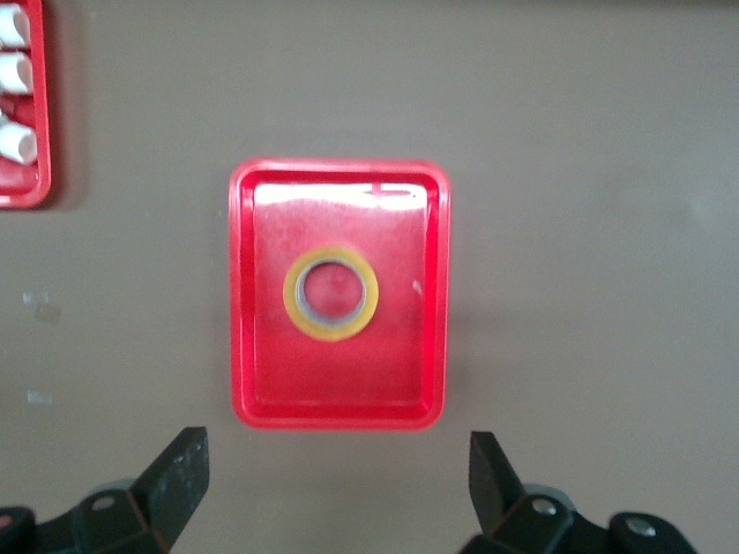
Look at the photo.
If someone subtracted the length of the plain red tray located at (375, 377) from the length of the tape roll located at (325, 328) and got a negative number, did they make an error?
No

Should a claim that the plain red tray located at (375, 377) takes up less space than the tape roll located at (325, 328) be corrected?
Yes

